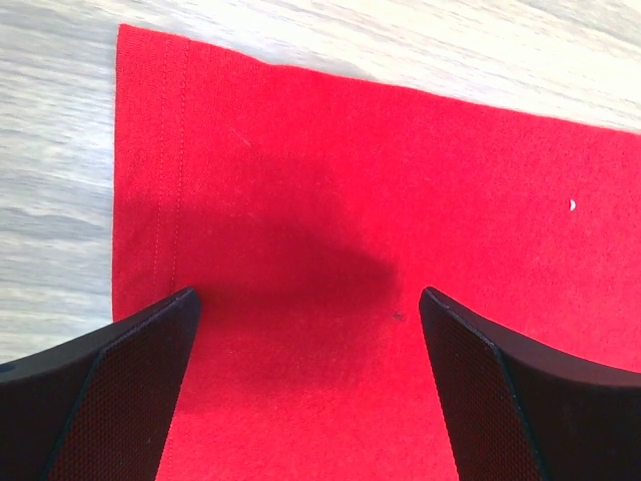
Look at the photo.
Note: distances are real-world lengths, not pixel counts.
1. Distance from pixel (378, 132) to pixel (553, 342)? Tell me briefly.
The distance is about 12.8 centimetres.
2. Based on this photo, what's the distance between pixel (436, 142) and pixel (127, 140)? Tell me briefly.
They're about 11.3 centimetres apart.
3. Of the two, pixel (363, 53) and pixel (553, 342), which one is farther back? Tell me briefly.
Pixel (553, 342) is further away.
